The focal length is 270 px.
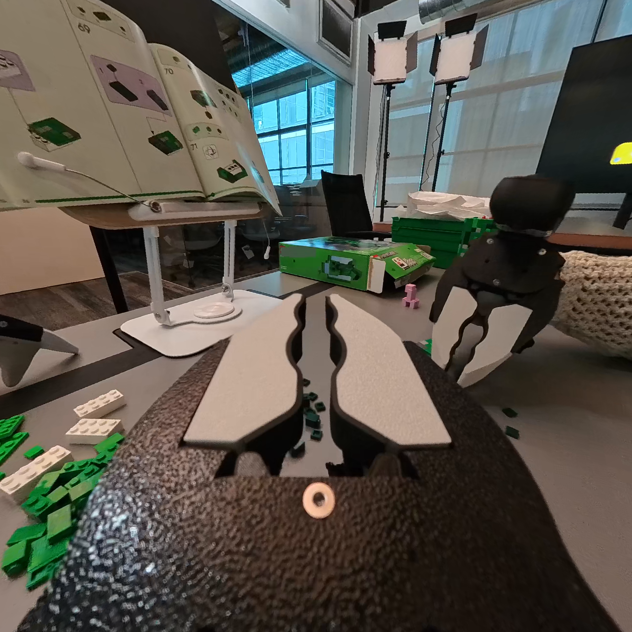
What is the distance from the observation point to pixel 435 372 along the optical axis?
8.3 cm

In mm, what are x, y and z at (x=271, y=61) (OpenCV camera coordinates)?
(-635, -3649, 3805)

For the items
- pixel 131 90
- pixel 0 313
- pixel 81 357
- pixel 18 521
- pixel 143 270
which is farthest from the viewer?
pixel 143 270

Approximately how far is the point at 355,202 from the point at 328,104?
12.232 ft

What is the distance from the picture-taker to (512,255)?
0.783ft

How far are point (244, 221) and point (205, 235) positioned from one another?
38.30 inches

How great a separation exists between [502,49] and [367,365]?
16.092ft

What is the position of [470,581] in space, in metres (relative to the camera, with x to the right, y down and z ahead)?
(0.024, 0.040, 0.041)

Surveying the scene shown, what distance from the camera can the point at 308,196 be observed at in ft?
14.076

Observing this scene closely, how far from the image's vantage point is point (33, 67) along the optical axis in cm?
21.1

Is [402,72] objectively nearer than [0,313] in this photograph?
Yes

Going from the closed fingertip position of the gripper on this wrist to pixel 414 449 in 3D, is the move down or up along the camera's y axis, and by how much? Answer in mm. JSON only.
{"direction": "down", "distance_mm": 41}

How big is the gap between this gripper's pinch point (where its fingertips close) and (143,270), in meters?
4.051

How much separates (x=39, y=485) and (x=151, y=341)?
0.651 ft

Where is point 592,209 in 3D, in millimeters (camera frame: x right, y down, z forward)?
(3101, -1190, 2972)

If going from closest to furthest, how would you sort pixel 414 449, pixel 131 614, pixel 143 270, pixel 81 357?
pixel 131 614 < pixel 414 449 < pixel 81 357 < pixel 143 270

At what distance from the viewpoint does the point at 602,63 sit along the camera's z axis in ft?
6.151

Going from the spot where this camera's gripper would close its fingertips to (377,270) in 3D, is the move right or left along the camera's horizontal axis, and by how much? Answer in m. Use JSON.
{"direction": "right", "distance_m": 0.118}

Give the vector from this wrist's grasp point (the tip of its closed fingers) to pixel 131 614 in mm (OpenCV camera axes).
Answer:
(-26, 51, -107)

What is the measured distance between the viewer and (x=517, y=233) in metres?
0.240

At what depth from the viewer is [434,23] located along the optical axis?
3.255m

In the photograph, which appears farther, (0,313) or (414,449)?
(0,313)

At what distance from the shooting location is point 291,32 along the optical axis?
283.1cm

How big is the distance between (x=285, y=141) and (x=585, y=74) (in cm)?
425.9

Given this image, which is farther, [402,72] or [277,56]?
[277,56]

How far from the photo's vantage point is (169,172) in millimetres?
289

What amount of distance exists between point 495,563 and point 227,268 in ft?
1.615
